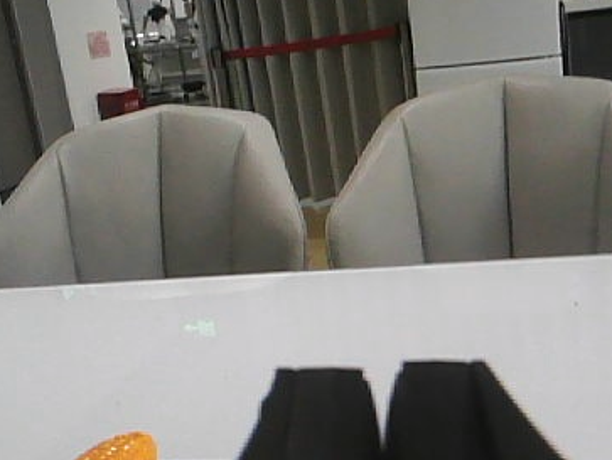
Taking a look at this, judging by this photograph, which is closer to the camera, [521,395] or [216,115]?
[521,395]

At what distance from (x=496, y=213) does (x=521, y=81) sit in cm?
20.0

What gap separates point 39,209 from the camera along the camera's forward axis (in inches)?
50.30

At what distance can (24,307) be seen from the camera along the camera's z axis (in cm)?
97.5

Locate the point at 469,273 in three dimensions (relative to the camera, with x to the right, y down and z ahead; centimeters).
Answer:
(17.2, 4.6, 86.3)

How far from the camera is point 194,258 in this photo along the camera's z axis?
1287 millimetres

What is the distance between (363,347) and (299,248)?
437 millimetres

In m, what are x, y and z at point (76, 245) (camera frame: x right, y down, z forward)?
(-0.349, 0.022, 1.303)

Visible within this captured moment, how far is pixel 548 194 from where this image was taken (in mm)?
1138

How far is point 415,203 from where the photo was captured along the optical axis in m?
1.188

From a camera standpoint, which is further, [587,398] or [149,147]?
[149,147]

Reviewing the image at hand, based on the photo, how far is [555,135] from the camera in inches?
44.58

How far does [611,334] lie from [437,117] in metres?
0.584

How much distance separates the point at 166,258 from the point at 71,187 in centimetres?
17.8

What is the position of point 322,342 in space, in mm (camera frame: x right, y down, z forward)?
(15, 101, 746)

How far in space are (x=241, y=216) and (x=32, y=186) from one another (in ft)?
1.074

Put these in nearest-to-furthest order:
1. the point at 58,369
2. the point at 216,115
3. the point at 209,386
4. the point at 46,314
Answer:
the point at 209,386, the point at 58,369, the point at 46,314, the point at 216,115

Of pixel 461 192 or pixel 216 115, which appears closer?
pixel 461 192

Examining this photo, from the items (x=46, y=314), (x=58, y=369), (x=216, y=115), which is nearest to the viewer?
(x=58, y=369)

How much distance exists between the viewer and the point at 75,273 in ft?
4.272

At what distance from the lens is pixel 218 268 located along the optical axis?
126.2 cm

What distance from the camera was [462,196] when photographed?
118.3 centimetres

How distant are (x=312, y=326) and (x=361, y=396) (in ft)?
2.255
